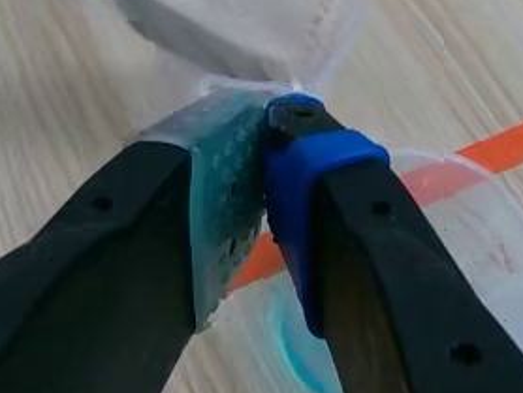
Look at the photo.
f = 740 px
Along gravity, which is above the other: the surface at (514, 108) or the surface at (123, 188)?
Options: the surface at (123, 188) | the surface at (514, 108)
the surface at (123, 188)
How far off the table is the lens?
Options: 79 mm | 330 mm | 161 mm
330 mm
